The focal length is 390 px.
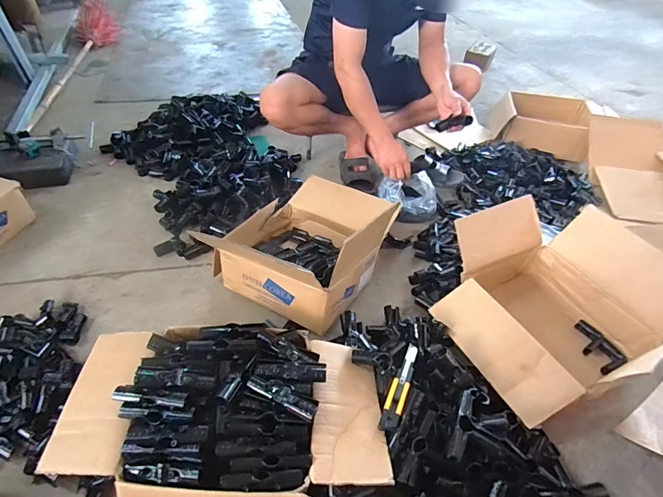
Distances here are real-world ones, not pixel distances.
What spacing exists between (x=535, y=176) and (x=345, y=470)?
133.0cm

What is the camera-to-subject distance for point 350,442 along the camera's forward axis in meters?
0.681

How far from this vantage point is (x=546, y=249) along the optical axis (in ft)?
3.621

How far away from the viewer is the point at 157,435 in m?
0.607

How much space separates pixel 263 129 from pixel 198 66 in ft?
3.552

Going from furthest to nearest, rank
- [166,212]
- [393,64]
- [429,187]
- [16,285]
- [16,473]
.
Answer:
[393,64], [429,187], [166,212], [16,285], [16,473]

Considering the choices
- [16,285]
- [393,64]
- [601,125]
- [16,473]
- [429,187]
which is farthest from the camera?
[601,125]

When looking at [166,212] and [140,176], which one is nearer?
[166,212]

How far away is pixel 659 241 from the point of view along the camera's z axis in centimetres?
123.0

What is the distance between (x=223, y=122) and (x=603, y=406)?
1.548 m

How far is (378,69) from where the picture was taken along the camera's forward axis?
151.4 centimetres

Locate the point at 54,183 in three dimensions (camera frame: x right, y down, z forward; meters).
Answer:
(-0.989, -0.234, 1.293)

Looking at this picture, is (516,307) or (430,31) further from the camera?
(430,31)

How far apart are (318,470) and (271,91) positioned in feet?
3.238

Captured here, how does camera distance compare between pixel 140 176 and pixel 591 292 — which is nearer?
pixel 591 292

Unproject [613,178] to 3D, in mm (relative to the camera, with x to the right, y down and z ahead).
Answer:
(1078, -270, 1612)

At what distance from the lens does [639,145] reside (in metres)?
1.777

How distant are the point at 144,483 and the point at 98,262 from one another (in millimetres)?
675

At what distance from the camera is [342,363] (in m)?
0.785

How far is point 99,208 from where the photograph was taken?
1237 millimetres

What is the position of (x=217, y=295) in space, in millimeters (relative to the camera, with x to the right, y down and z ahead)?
(-315, 128, 1026)

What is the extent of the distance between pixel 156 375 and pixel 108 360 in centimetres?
13.7

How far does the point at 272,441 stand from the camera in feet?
2.077
